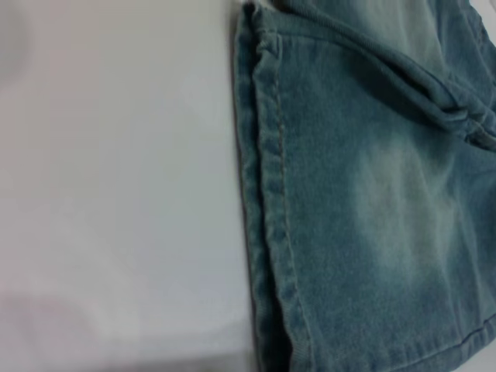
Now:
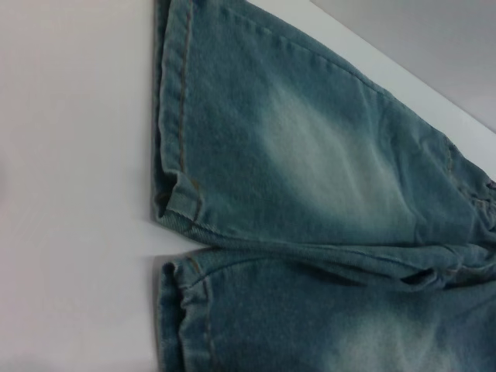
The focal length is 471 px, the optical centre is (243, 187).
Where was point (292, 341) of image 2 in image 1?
[338, 127]
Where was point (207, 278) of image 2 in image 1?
[279, 36]
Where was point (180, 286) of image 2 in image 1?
[258, 29]
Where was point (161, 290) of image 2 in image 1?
[240, 28]
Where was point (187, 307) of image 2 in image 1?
[263, 51]
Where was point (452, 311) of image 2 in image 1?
[463, 164]
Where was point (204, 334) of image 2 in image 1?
[273, 87]
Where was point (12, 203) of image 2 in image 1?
out of view
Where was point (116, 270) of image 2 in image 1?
out of view
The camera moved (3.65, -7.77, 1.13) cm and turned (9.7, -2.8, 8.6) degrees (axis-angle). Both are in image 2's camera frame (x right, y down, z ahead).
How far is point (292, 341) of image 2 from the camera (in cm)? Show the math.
Match in image 1: (338, 127)
Lens distortion: small
Corrected for the turn = (338, 127) rotated by (-9.7, 2.8, -8.6) degrees = (357, 191)
Parallax in y = 191 - 341 = -150 px
Pixels from centre = 191 - 187 = 4 px
Depth = (focal length · move down - pixels from centre · move ahead) / parallax = (471 · (-7.77) - 4 · 1.13) / (-150) = (-3659.67 - 4.52) / (-150) = -3664.19 / (-150) = 24.4 cm
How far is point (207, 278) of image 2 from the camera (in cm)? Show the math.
Match in image 1: (279, 36)
Lens distortion: small
Corrected for the turn = (279, 36) rotated by (-9.7, 2.8, -8.6) degrees = (284, 114)
Parallax in y = 114 - 278 = -164 px
Pixels from centre = 114 - 187 = -73 px
Depth = (focal length · move down - pixels from centre · move ahead) / parallax = (471 · (-7.77) - (-73) · 1.13) / (-164) = (-3659.67 - (-82.49)) / (-164) = -3577.18 / (-164) = 21.8 cm
